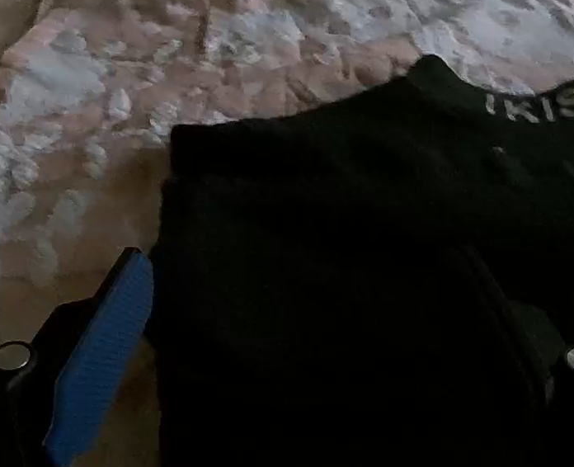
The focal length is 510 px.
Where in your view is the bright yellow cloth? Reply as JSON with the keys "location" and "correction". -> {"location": "center, reaching to the right and bottom edges", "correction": "The cloth is black, not bright yellow."}
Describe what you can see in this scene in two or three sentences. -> A black piece of fabric, which looks like a folded garment, lies on a textured, mottled surface in pinkish tan and pale tones. Pale markings that look like lettering show on the fabric near the upper right edge. My gripper's fingers are visible at the left and right sides, and the view is dimly lit.
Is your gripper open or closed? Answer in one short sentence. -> My gripper is open.
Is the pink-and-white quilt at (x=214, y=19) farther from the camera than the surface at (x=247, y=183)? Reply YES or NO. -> YES
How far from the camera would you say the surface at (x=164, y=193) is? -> 8.6 inches
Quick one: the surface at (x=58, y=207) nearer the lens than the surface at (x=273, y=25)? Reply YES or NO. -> YES
